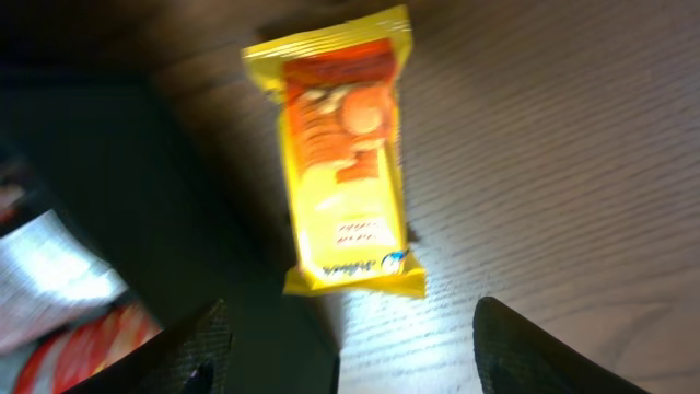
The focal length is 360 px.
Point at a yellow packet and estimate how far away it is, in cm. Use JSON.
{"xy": [326, 70], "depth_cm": 13.7}
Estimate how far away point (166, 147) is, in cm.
15.6
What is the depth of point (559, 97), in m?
0.153
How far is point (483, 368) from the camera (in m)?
0.087
